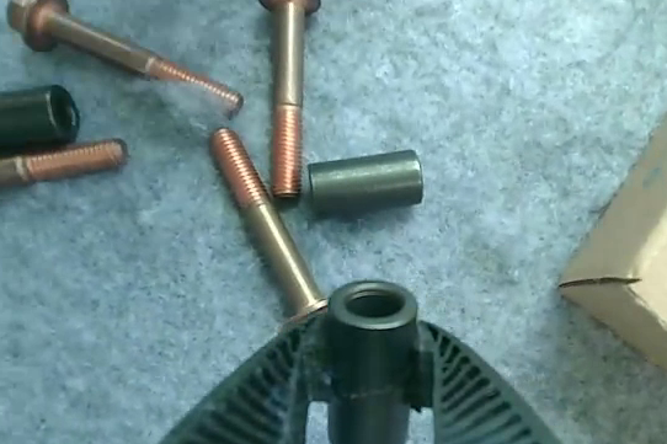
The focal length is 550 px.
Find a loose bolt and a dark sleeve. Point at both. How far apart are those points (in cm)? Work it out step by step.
Loose bolt: at (257, 217), depth ≈ 17.3 cm
Dark sleeve: at (368, 369), depth ≈ 10.7 cm
Difference across the image ≈ 4.9 cm
Depth difference = 17.3 - 10.7 = 6.6 cm
Straight-line distance = √(difference across the image² + depth difference²) = √(4.9² + 6.6²) = 8.2 cm
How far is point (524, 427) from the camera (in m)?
0.091
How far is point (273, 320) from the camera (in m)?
0.176
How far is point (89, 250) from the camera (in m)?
0.176
